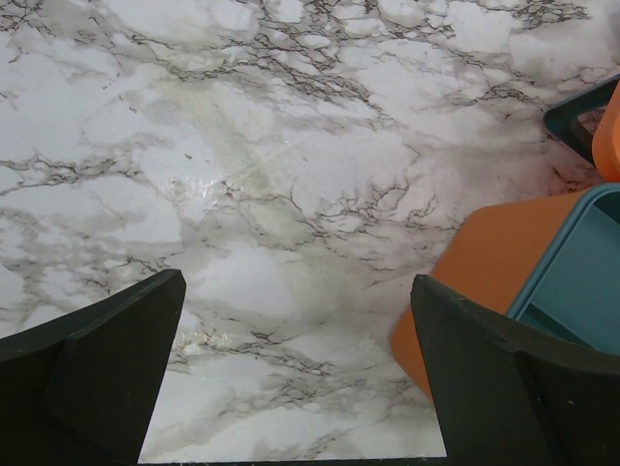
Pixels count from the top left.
how far away is the surface at <454, 188> from the camera in this shot
Tell me briefly.
Answer: I'd estimate 32.2 centimetres.
Find the distance between the surface at <442, 163> and the camera. Tell me briefly.
Answer: Close to 32.1 centimetres.
Could you work out the distance between the surface at <388, 341> and the surface at <55, 413>? Tell me briefly.
Answer: About 27.2 centimetres.
What is the distance between the camera and the surface at <95, 72>? Tell me briefly.
Answer: Estimated at 29.4 centimetres.
What's the camera depth reading for the surface at <537, 149>? Tell me briefly.
Answer: I'd say 32.9 centimetres.
